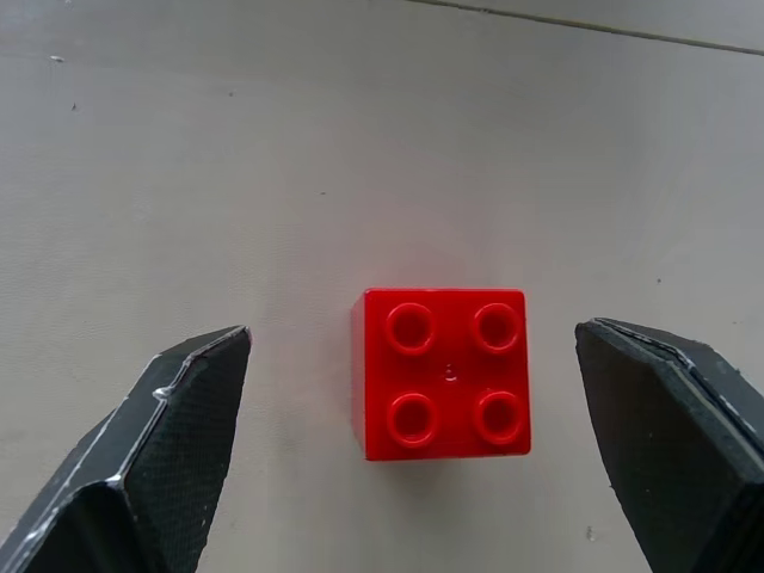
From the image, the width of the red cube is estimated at 3.6 centimetres.
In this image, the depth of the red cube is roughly 9.9 centimetres.
